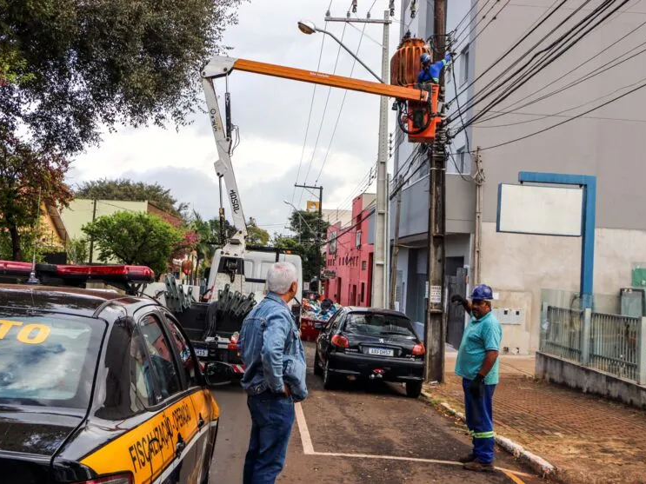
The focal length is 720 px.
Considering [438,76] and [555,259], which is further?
[555,259]

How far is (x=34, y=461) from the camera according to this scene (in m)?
2.43

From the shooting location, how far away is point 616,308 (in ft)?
49.5

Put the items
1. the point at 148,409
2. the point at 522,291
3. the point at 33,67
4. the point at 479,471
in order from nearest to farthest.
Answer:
the point at 148,409 < the point at 479,471 < the point at 33,67 < the point at 522,291

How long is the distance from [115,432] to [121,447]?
10 cm

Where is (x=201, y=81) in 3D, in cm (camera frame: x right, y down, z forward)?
(-224, -295, 1318)

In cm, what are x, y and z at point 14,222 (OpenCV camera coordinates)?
(-726, -45, 1683)

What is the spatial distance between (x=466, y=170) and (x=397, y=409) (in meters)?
12.1

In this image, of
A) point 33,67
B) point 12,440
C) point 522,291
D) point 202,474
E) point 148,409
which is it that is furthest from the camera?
point 522,291

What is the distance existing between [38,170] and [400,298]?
20795 millimetres

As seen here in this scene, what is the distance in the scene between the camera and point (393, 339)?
12386 mm

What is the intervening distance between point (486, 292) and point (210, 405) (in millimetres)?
3407

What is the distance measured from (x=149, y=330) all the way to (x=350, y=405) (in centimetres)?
766

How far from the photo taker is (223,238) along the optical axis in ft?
51.0

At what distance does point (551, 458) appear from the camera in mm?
7846

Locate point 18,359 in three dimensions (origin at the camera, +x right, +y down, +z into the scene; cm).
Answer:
(-136, 53, 321)

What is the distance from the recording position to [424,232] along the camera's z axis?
22543 millimetres

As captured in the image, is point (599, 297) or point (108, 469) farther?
point (599, 297)

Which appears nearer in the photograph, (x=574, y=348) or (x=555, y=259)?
(x=574, y=348)

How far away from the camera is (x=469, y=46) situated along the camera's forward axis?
883 inches

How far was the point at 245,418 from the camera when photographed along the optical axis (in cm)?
945

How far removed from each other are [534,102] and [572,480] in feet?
53.6

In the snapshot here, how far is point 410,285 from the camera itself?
30282 mm
